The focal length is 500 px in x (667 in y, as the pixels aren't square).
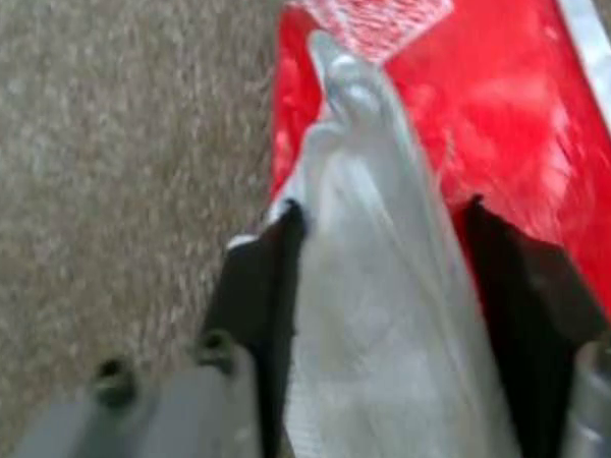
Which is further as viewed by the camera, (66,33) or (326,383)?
(66,33)

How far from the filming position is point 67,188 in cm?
14.0

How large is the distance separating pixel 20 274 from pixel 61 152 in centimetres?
2.7

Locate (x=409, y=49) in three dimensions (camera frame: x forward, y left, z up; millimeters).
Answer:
(129, -28, 35)

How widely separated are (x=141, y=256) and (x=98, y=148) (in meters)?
0.026

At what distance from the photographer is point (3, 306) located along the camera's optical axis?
0.445ft

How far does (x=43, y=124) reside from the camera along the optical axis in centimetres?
14.2

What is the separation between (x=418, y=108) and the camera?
131 millimetres

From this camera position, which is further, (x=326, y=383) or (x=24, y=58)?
(x=24, y=58)

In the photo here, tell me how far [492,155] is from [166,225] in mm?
89

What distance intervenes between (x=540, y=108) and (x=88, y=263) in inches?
4.94

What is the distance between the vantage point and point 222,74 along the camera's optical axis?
0.141 metres

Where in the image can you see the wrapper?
[386, 371]

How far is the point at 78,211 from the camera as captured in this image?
0.456 ft

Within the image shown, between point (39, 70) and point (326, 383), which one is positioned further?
point (39, 70)

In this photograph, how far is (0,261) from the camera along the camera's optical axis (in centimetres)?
13.8

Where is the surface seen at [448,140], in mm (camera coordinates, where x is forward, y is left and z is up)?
(131, -38, 18)

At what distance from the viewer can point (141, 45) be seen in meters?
0.143
